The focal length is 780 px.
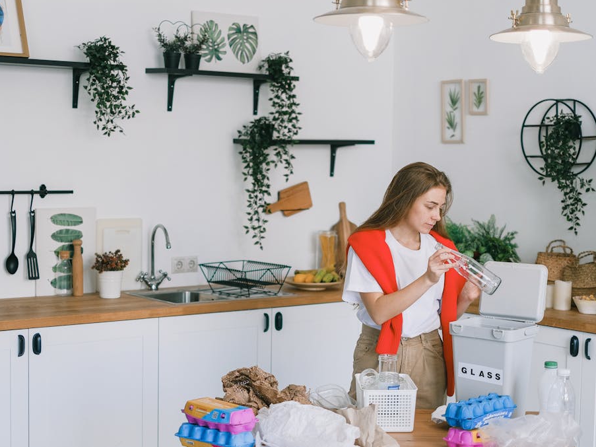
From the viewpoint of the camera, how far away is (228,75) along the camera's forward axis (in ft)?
13.9

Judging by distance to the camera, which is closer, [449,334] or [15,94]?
[449,334]

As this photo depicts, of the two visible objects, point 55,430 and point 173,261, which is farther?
point 173,261

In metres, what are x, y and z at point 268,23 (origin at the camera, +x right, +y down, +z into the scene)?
(-0.17, -1.16, 4.54)

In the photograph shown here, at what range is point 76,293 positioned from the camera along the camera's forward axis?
3.92 m

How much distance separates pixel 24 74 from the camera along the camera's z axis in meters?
3.82

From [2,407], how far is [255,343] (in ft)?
4.09

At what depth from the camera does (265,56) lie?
4538 mm

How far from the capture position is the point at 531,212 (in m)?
4.28

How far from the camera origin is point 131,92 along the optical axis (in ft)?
13.4

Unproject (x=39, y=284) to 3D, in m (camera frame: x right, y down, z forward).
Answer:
(-1.29, 0.31, 3.89)

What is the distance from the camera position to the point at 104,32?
4.01 meters

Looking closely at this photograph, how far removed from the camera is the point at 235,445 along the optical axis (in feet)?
6.78

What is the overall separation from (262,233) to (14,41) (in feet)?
5.53

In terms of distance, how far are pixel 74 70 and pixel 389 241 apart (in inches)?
76.8

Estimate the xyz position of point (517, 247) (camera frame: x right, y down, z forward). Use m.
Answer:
(1.20, 0.13, 4.32)

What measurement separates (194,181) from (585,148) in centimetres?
208

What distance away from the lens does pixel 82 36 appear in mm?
3950

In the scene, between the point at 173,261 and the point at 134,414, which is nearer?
the point at 134,414

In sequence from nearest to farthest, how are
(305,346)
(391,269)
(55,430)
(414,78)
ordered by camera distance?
(391,269) < (55,430) < (305,346) < (414,78)

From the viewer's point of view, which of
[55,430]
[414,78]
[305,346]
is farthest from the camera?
[414,78]

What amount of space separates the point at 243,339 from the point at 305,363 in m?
0.44

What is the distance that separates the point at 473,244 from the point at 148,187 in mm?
1762
